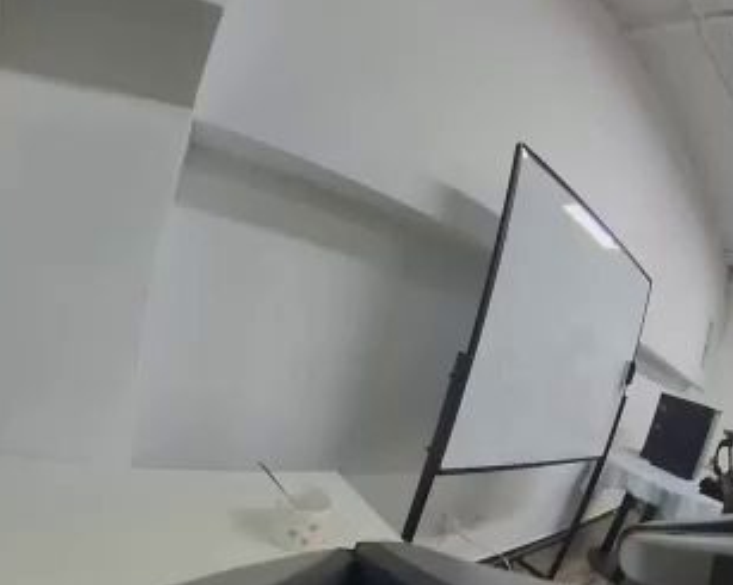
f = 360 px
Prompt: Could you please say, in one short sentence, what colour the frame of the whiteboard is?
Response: The whiteboard's frame is black.

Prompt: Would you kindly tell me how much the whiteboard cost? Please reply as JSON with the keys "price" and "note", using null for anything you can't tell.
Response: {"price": null, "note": "The price can't be told from the photo."}

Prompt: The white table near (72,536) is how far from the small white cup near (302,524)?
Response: The distance is about 35.6 centimetres.

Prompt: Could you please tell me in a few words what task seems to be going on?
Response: Possibly reaching toward a cup

